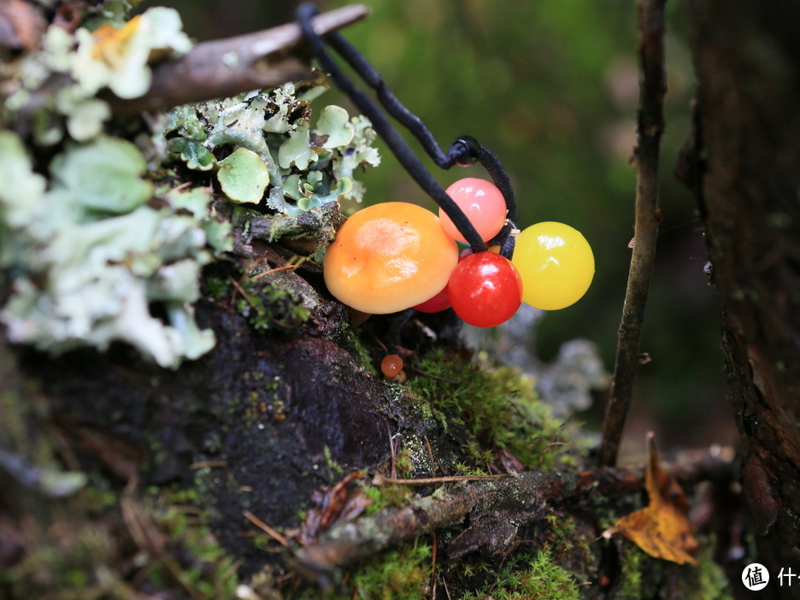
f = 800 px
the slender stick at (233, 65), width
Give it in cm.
0.6 cm

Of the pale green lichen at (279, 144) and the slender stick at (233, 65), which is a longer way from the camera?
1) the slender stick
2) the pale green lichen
2

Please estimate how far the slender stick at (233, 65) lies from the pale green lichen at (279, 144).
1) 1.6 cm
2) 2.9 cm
2

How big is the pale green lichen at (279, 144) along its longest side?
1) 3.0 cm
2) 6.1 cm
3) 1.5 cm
1

